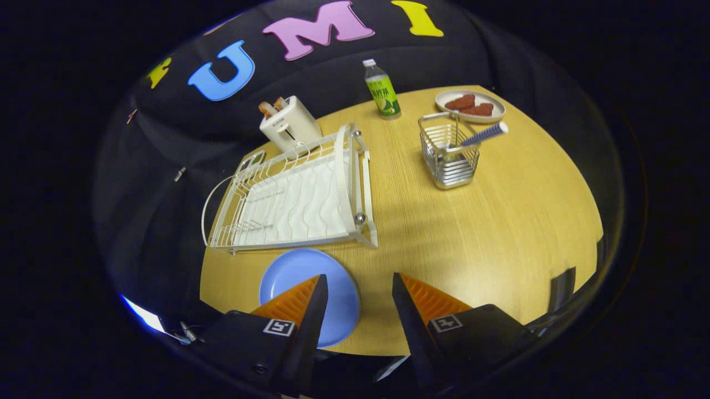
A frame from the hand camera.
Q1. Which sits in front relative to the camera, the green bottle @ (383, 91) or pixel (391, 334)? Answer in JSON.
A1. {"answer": "pixel (391, 334)"}

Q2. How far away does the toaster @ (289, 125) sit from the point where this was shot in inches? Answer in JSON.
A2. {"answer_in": 15.5}

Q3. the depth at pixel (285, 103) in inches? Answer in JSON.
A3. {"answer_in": 17.1}

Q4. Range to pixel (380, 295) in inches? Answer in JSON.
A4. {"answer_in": 8.8}

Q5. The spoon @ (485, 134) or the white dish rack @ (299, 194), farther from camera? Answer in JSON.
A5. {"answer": "white dish rack"}

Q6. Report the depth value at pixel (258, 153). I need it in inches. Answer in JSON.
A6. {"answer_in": 24.0}

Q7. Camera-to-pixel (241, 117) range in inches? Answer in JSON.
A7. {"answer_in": 22.5}

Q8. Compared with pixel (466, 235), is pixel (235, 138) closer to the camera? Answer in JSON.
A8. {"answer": false}

